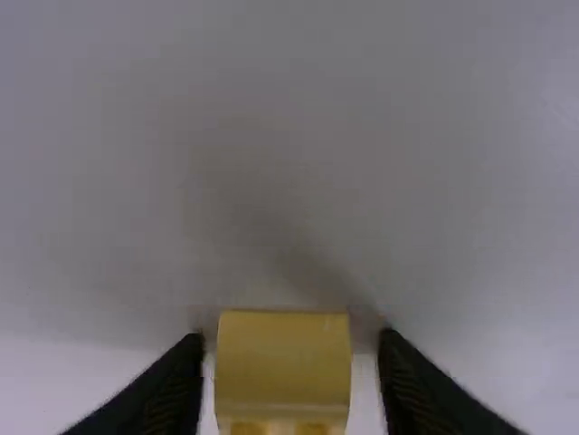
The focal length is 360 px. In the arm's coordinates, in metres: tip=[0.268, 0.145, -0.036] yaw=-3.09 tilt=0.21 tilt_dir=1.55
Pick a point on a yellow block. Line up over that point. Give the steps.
Yellow block: at (282, 367)
Going straight down, the gripper lands at: (293, 352)
Offset right in the picture ≈ -0.001 m
Offset up in the picture ≈ 0.013 m (measured in the arm's xy plane; from this camera angle, the point appears below the landing spot)
Picture right, in the arm's axes = (cos(yaw), sin(yaw)) = (cos(-3.09), sin(-3.09)) = (-0.999, -0.052)
Picture up, in the arm's axes = (-sin(yaw), cos(yaw)) = (0.052, -0.999)
Move = offset right * picture right + offset up * picture up = -0.001 * (-0.999, -0.052) + 0.013 * (0.052, -0.999) = (0.002, -0.013) m
New position = tip + move = (0.268, 0.145) + (0.002, -0.013) = (0.270, 0.132) m
Length of the move = sqrt(0.002^2 + (-0.013)^2) = 0.013 m
Lined up before moving (within 0.02 m)? 0.013 < 0.02, so yes
